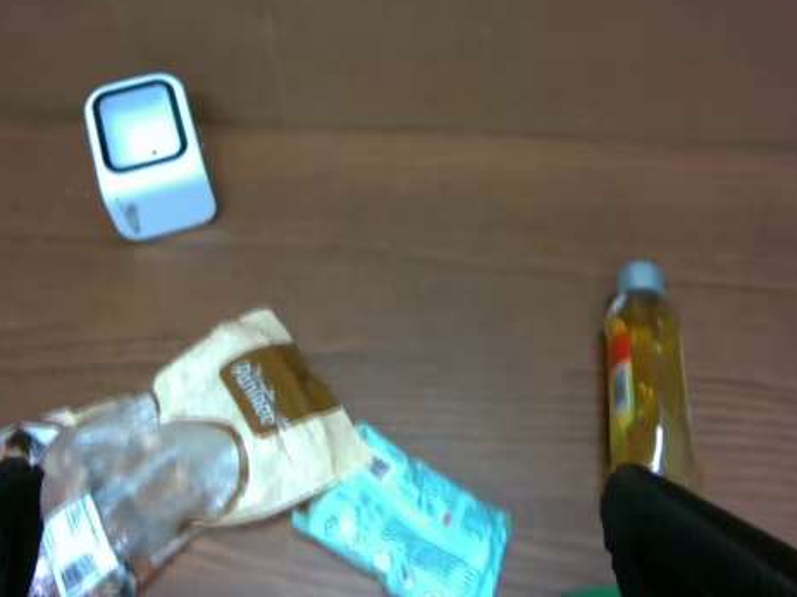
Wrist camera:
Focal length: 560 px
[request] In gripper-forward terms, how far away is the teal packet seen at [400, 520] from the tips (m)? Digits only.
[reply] 0.173
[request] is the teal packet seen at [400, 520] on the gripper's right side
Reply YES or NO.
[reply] YES
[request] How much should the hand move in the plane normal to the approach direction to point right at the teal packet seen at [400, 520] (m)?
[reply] 0.037 right and 0.196 down
